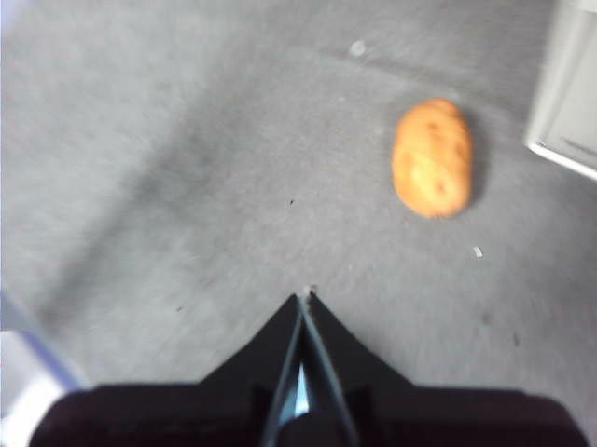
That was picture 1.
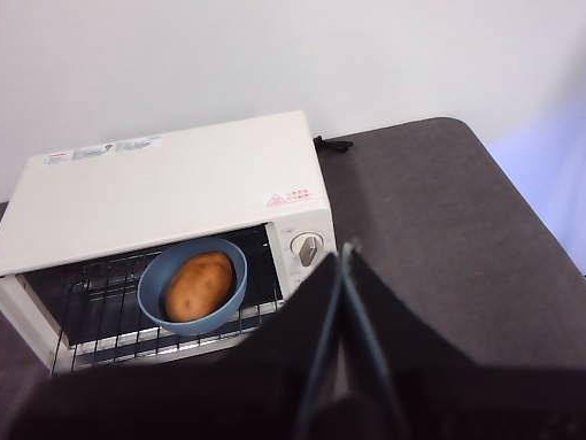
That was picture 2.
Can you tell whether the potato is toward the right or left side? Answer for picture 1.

right

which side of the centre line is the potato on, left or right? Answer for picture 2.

left

